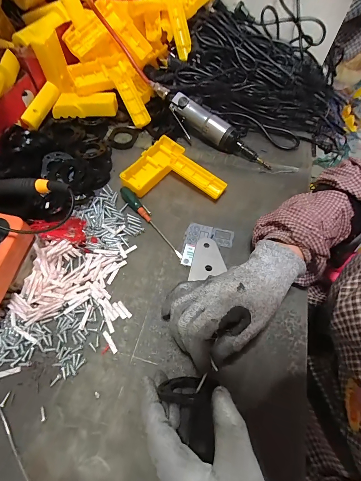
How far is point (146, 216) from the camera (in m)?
0.367
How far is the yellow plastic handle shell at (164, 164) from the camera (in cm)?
42.0
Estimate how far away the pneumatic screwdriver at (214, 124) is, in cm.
45.8
